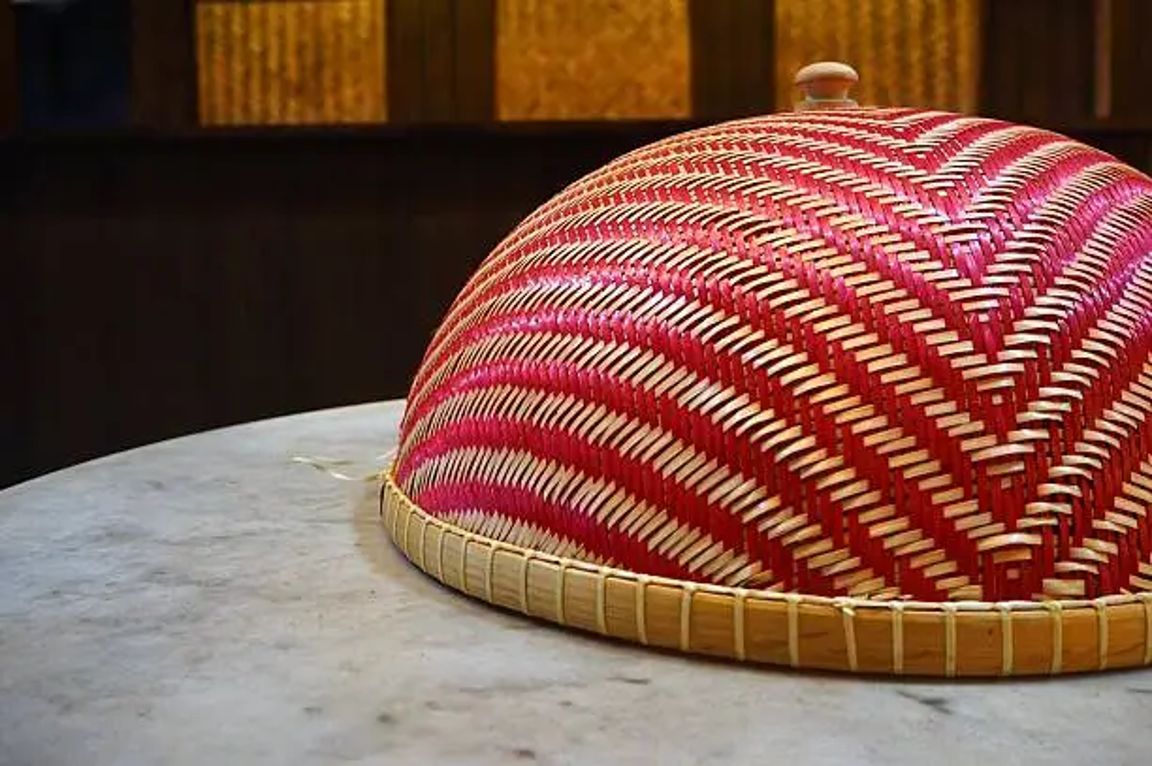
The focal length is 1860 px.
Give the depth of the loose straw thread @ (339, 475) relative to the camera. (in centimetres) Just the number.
95.8
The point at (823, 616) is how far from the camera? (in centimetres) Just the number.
67.6
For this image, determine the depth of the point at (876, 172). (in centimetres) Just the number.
74.2
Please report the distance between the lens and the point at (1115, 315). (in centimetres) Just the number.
71.6
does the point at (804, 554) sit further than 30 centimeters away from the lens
Yes
